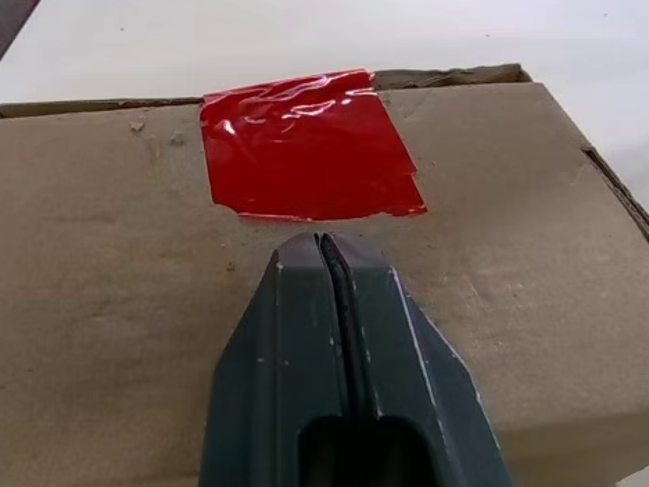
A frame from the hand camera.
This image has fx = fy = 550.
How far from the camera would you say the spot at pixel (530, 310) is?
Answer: 10.4 cm
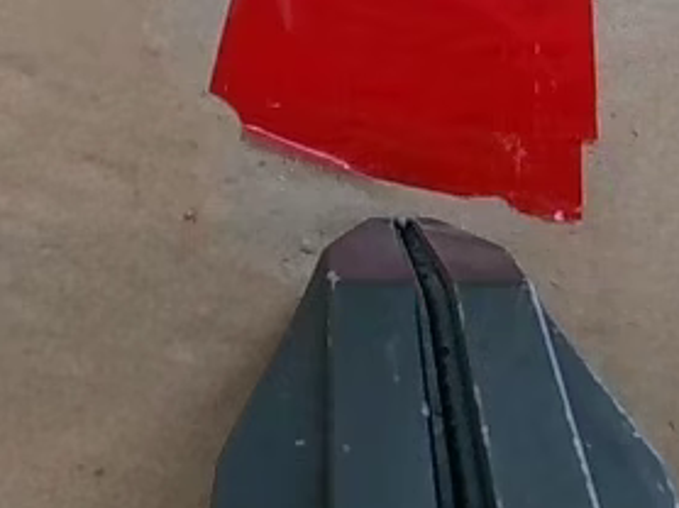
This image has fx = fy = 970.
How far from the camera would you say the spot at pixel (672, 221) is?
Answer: 11.2 cm
